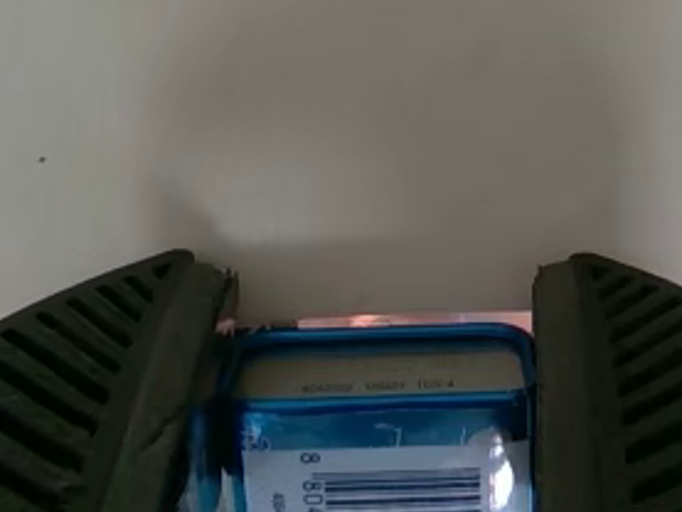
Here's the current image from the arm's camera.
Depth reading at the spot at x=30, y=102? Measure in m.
0.120m.
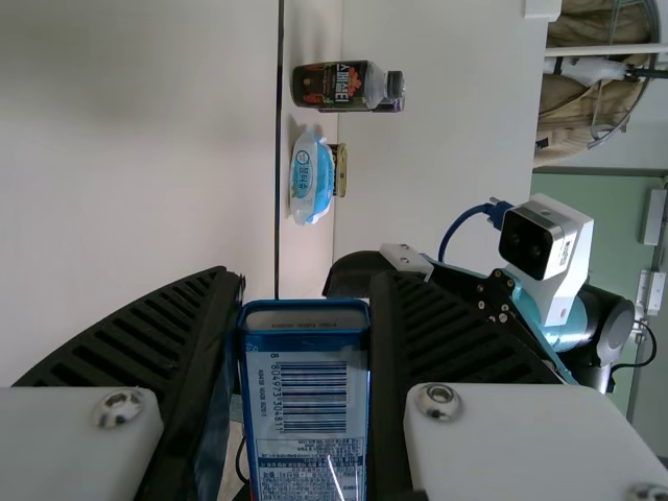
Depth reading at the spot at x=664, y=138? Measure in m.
2.216m.
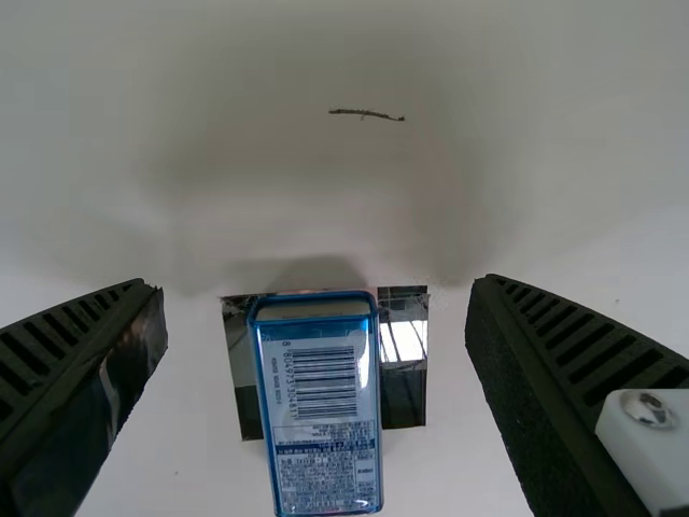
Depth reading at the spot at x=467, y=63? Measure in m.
0.120m.
